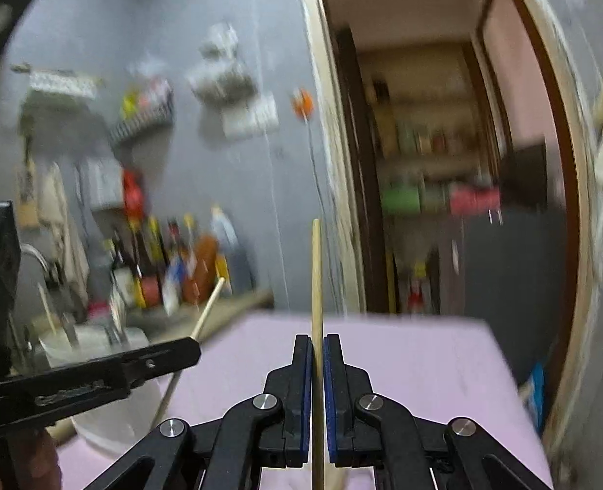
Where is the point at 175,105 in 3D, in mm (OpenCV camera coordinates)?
(-438, -490, 889)

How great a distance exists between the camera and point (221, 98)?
0.75 meters

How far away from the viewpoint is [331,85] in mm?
723

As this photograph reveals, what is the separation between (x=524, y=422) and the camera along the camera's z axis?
18.5cm

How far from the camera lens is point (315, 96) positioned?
2.408 feet

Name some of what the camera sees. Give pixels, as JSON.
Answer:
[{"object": "tan chopstick", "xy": [316, 278]}]

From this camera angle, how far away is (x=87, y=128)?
78.5 centimetres

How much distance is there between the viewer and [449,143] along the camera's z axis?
5.696 ft

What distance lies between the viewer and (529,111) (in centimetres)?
101.0

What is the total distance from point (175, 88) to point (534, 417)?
1.76 m

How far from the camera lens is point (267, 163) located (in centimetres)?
80.2

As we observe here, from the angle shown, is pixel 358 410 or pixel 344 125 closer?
pixel 358 410

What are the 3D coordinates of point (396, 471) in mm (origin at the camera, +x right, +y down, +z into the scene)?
(21, 50, 49)

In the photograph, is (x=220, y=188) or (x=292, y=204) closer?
(x=292, y=204)

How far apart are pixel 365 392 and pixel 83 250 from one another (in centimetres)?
93.5

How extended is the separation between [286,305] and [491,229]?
0.77 m

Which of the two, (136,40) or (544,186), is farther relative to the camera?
(136,40)

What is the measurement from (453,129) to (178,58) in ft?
5.54
